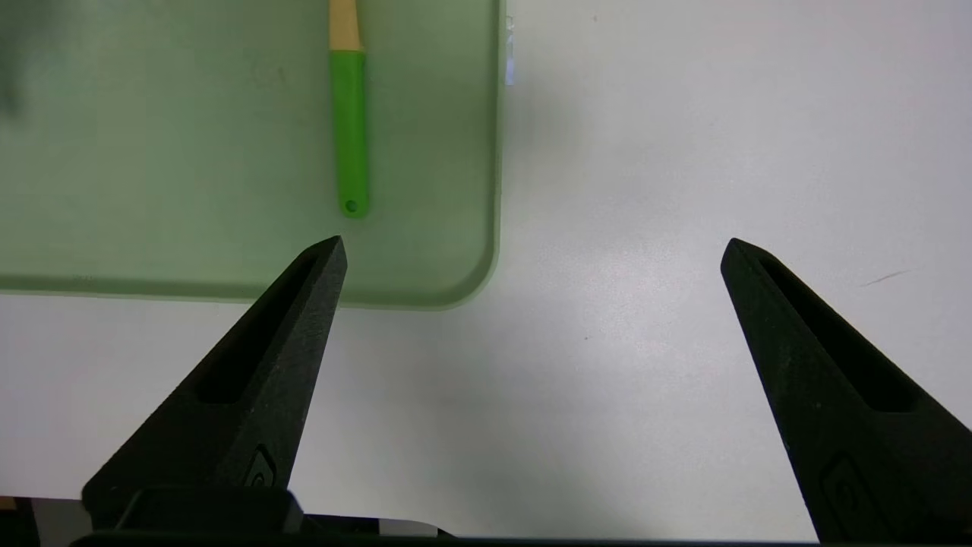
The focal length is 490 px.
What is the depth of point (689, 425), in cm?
27.5
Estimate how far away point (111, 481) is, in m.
0.06
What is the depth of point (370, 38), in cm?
23.2
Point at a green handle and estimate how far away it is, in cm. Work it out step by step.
Pixel: (345, 59)
Endpoints: (346, 51), (352, 217)
Span in the image = √((352 - 346)² + (217 - 51)²) = 166 px
Physical span ≈ 7.6 cm
Distance = focal length · physical span / span in the image = 490 · 7.6 / 166 = 22.4 cm
